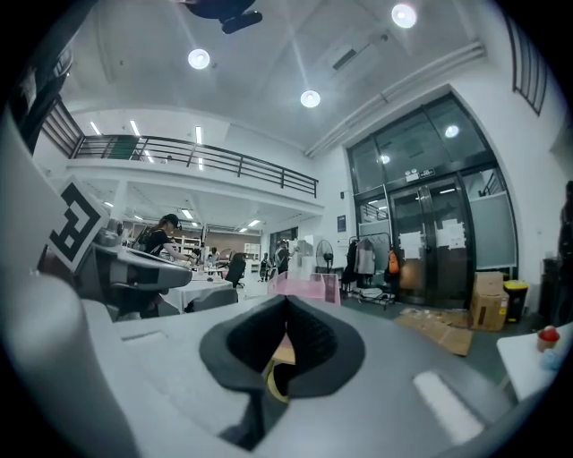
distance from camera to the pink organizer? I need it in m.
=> Roughly 0.73 meters from the viewpoint.
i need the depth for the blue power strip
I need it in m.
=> This image doesn't seem to have a blue power strip in it.
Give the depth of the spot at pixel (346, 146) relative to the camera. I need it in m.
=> I'd estimate 3.87 meters.
